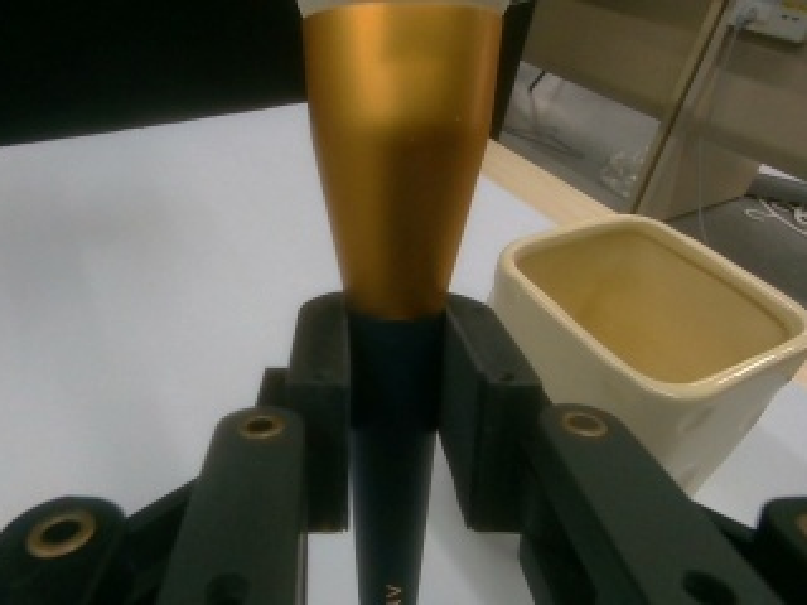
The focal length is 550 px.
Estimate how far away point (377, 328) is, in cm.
8.7
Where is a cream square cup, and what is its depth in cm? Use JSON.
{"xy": [659, 339], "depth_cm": 22.5}
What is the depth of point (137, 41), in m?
0.557
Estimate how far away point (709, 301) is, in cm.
20.2
